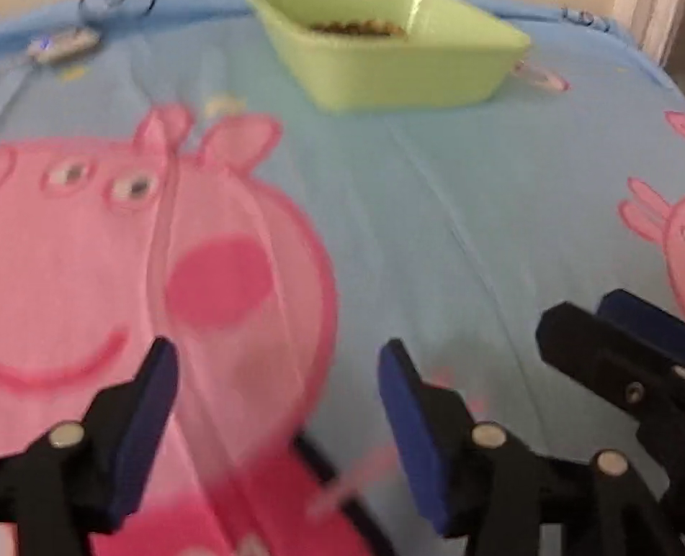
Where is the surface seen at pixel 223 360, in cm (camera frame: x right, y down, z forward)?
(-4.0, 2.9, 14.6)

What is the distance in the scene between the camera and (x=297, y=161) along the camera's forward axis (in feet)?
0.731

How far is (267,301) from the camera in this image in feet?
0.538

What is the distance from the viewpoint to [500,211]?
21.4 centimetres

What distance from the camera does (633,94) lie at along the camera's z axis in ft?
1.238

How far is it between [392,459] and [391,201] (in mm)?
121

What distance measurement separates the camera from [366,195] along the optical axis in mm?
210

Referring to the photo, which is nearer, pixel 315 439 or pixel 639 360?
pixel 639 360

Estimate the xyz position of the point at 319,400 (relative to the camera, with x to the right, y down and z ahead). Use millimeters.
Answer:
(-7, 40, 141)

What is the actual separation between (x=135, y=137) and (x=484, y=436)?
0.235m

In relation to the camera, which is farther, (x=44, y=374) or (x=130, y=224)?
(x=130, y=224)

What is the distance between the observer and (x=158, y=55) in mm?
306

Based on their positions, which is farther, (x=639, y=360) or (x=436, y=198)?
(x=436, y=198)

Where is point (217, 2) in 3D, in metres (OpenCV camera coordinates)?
(-0.113, -0.268, 0.360)

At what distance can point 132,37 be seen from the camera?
33.4 centimetres

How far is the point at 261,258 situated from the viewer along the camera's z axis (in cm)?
17.7

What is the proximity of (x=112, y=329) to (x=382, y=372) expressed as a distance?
0.098 metres

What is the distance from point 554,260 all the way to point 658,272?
0.074 m

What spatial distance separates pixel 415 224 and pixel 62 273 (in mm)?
157

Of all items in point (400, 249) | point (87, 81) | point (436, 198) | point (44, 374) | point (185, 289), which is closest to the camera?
point (44, 374)

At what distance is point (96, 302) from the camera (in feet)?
0.503

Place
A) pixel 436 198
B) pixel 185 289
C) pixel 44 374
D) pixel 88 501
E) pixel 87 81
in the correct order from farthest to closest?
1. pixel 87 81
2. pixel 436 198
3. pixel 185 289
4. pixel 44 374
5. pixel 88 501

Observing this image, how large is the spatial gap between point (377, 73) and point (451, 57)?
1.89 inches
